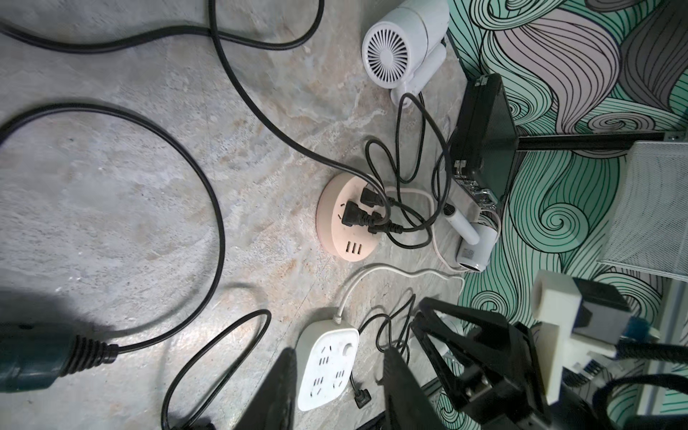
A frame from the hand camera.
* **the square white socket block located at x=328, y=341 approach-axis distance ahead of gripper:** 14.6 cm
* **required lateral move for the square white socket block located at x=328, y=341:** left
